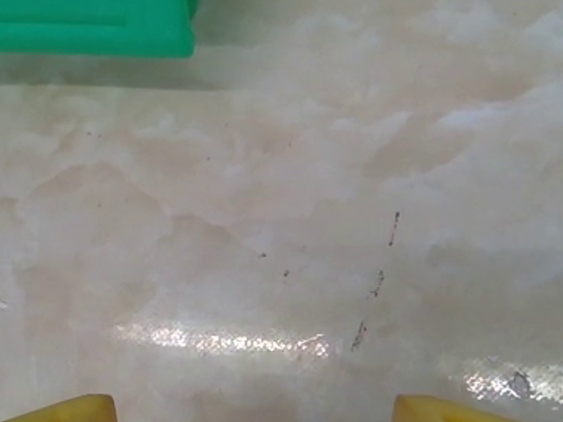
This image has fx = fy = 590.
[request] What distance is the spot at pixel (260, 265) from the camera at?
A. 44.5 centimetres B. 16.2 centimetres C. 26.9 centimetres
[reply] B.
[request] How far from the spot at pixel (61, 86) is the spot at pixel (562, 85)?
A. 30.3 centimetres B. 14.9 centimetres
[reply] B.
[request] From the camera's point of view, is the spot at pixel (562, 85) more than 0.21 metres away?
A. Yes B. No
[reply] B.
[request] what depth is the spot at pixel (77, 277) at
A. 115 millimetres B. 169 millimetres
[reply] B.
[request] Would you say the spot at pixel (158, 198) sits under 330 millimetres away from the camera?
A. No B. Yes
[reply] B.
